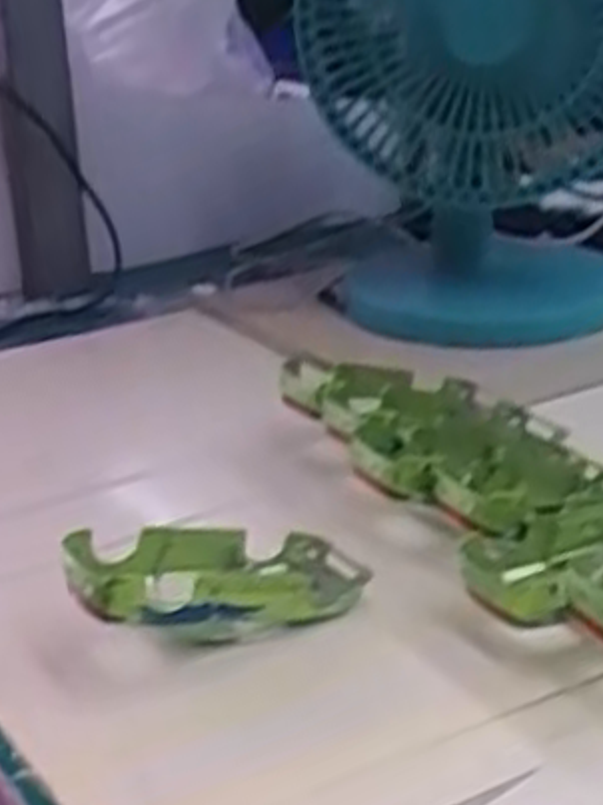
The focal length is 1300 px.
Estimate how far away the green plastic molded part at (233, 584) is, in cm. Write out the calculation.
Edge pixels: (65, 578), (370, 578)
Real span: about 13.0 cm
Apparent span = 370 - 65 = 305 px
Distance = focal length * real span / apparent span = 1300 * 13.0 / 305 = 55.4 cm
